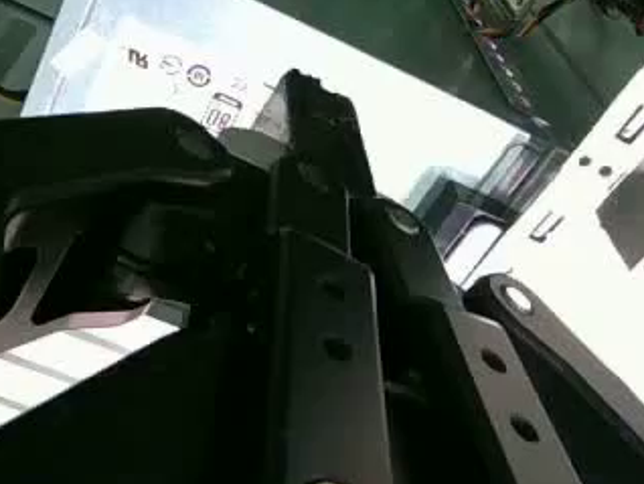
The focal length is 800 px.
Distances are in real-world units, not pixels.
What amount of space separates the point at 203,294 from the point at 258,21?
11.3 cm

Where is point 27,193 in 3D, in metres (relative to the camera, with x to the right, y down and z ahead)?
(-0.033, -0.005, 0.087)

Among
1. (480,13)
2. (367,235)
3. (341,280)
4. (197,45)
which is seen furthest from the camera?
(480,13)

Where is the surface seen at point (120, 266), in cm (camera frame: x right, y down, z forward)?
(-2.9, 0.3, 11.2)

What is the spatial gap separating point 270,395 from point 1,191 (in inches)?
1.48

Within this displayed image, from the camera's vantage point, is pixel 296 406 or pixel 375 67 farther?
pixel 375 67

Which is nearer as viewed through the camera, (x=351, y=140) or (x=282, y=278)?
(x=282, y=278)

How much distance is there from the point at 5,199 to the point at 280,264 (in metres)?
0.031

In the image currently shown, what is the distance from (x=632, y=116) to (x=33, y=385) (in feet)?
0.662

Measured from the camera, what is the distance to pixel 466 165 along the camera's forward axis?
0.777 ft

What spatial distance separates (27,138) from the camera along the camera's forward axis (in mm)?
95

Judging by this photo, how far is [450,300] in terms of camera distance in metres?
0.110

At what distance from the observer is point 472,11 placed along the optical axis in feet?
0.986

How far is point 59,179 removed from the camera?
0.300 feet

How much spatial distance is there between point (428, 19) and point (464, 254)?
0.088m

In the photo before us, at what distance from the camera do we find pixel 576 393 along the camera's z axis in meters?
0.107

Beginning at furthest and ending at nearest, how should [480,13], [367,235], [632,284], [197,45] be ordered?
[632,284]
[480,13]
[197,45]
[367,235]

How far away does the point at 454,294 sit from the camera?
4.45 inches

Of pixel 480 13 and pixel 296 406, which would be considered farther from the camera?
pixel 480 13

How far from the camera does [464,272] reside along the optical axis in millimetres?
244

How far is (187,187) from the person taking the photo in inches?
4.15

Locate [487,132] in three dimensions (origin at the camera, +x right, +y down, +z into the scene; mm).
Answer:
(46, -31, 231)
